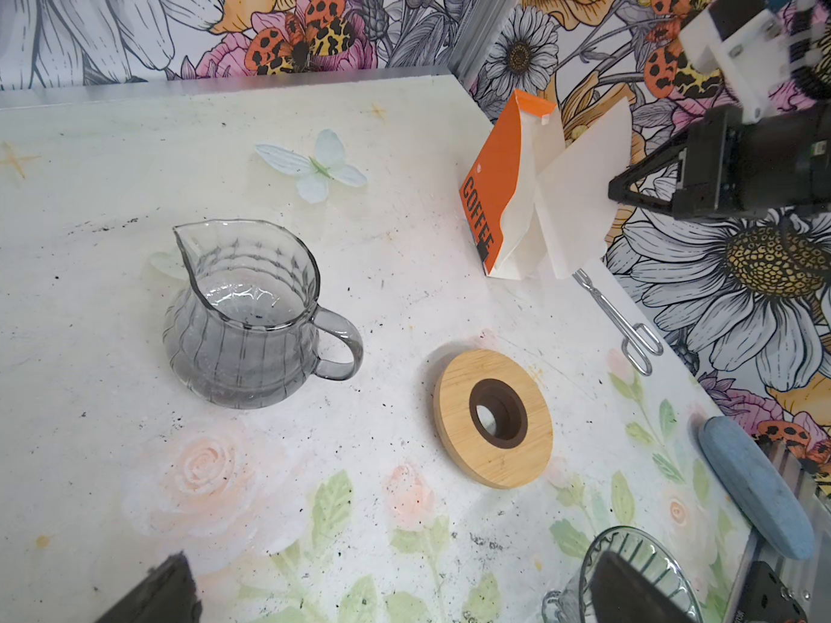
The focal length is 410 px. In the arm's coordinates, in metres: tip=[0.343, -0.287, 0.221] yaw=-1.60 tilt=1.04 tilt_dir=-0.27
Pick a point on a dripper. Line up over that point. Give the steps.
Dripper: at (664, 567)
Going straight down, the gripper lands at: (270, 598)
Gap right in the picture ≈ 0.267 m
Gap up in the picture ≈ 0.015 m
Picture right, in the arm's axes = (cos(yaw), sin(yaw)) = (cos(-1.60), sin(-1.60)) = (-0.029, -1.000)
Picture up, in the arm's axes = (-sin(yaw), cos(yaw)) = (1.000, -0.029)
Move = gap right * picture right + gap up * picture up = 0.267 * (-0.029, -1.000) + 0.015 * (1.000, -0.029) = (0.007, -0.267) m
Target = tip + move = (0.343, -0.287) + (0.007, -0.267) = (0.350, -0.554) m
Distance to move = sqrt(0.007^2 + (-0.267)^2) = 0.267 m
Already lined up (within 0.02 m)? 0.267 >= 0.02, so no
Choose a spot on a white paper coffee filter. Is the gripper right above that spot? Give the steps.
White paper coffee filter: at (582, 187)
Going straight down, the gripper lands at: (270, 598)
Gap right in the picture ≈ 0.232 m
Gap up in the picture ≈ 0.319 m
Picture right, in the arm's axes = (cos(yaw), sin(yaw)) = (cos(-1.60), sin(-1.60)) = (-0.029, -1.000)
Picture up, in the arm's axes = (-sin(yaw), cos(yaw)) = (1.000, -0.029)
Move = gap right * picture right + gap up * picture up = 0.232 * (-0.029, -1.000) + 0.319 * (1.000, -0.029) = (0.312, -0.241) m
Target = tip + move = (0.343, -0.287) + (0.312, -0.241) = (0.655, -0.528) m
Distance to move = sqrt(0.312^2 + (-0.241)^2) = 0.394 m
Lined up (within 0.02 m)? 0.394 >= 0.02, so no
